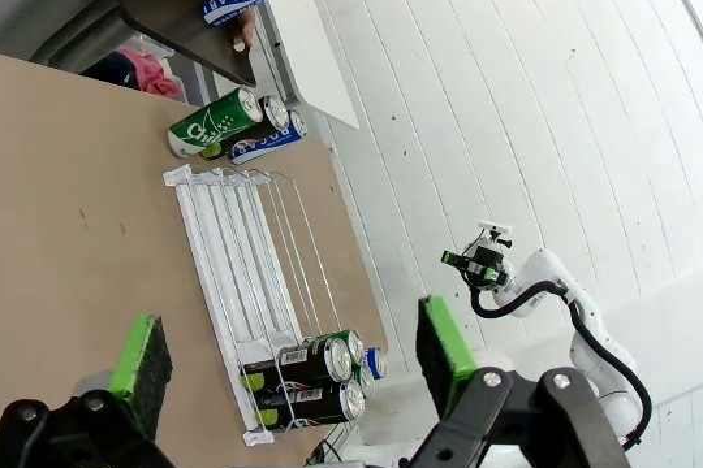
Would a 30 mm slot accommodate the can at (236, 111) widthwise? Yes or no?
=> no
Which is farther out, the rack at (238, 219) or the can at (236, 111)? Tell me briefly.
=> The rack.
